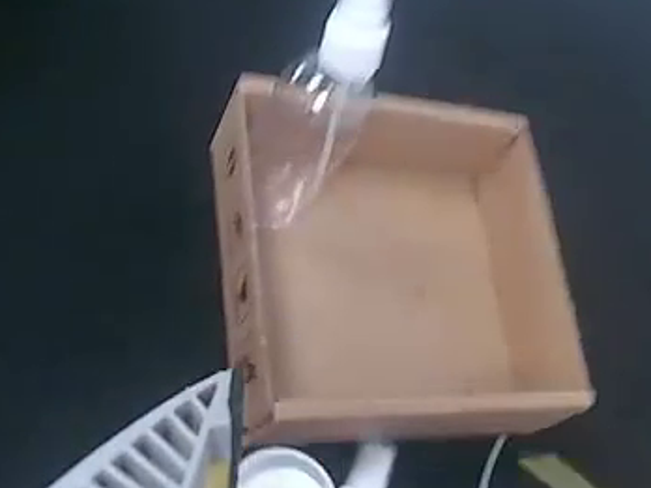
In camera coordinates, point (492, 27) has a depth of 22.3 inches.
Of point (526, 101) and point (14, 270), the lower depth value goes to point (14, 270).
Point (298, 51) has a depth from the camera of 19.6 inches.
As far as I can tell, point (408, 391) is 16.4 inches from the camera.
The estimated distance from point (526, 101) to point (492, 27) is 2.4 inches.
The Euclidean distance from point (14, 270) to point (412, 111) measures 8.0 inches.
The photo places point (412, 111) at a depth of 16.8 inches.
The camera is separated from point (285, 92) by 15.5 inches.
